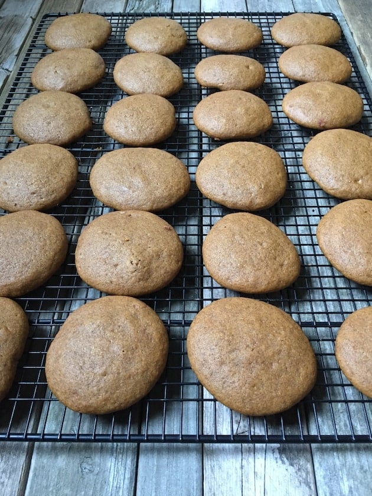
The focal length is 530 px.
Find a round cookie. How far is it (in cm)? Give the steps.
Position in the image: (251, 355)
Edge pixels: (193, 320), (309, 392)
Apparent size = √((309 − 193)² + (392 − 320)²) = 137 px
Physical size ≈ 7.6 cm
Distance = focal length × physical size / apparent size = 530 × 7.6 / 137 = 29.4 cm
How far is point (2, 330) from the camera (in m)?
0.30
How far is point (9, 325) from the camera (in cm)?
30.9
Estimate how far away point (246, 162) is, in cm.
38.3
